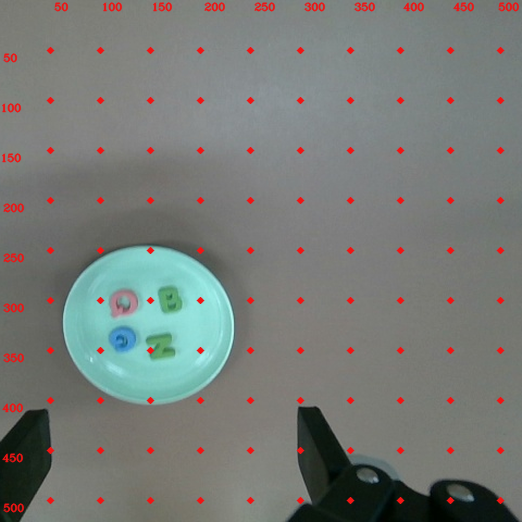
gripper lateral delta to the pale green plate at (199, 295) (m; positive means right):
0.012
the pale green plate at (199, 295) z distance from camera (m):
0.498
